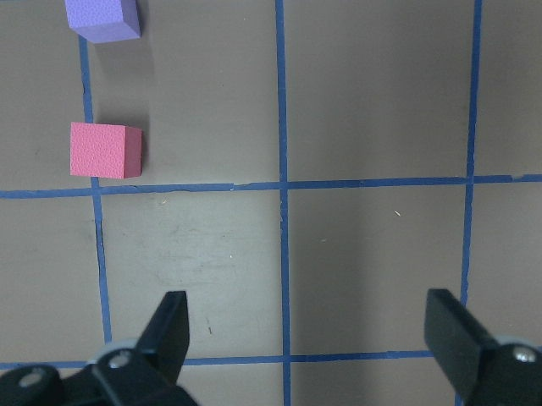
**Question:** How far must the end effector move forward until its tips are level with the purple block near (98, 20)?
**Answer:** 296mm

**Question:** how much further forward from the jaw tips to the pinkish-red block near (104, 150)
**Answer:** 290mm

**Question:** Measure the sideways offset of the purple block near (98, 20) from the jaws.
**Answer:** 208mm to the left

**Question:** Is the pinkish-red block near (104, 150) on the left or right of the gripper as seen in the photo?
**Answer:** Left

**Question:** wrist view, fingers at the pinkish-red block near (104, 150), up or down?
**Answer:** Up

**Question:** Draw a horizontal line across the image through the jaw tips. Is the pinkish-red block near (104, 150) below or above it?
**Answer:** Above

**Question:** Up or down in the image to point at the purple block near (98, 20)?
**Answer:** Up

